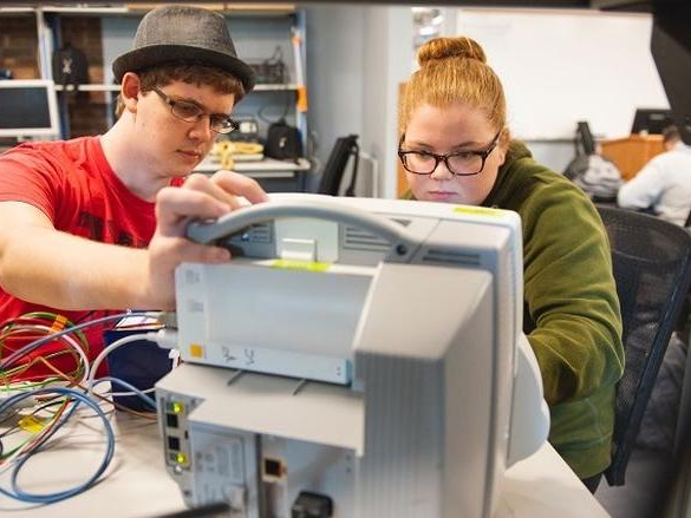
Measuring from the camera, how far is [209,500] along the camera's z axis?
67 centimetres

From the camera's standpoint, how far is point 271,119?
4.35 meters

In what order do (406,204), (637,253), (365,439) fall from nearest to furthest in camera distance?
(365,439) < (406,204) < (637,253)

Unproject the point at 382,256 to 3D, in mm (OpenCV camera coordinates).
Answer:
(34, -2, 602)

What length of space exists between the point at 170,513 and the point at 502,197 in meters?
0.72

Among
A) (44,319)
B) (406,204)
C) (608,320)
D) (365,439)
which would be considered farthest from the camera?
(44,319)

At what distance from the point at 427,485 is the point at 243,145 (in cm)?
363

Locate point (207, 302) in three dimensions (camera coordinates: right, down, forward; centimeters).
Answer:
(-14, 5, 67)

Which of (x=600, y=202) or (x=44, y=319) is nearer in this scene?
(x=44, y=319)

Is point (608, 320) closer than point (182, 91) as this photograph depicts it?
Yes

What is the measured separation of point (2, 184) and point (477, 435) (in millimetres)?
940

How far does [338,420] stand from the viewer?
0.59 m

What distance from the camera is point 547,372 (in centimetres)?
84

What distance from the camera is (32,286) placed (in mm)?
893

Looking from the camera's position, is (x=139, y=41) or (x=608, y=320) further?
(x=139, y=41)

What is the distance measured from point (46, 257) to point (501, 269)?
0.63 metres

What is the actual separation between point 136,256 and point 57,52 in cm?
376

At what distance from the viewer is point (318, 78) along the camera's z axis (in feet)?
14.8

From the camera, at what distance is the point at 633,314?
1283 mm

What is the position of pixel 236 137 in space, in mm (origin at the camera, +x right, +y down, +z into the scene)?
(-704, -787, 4128)

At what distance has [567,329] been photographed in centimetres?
90

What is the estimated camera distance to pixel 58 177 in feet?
4.08

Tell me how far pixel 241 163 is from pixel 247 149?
0.13m
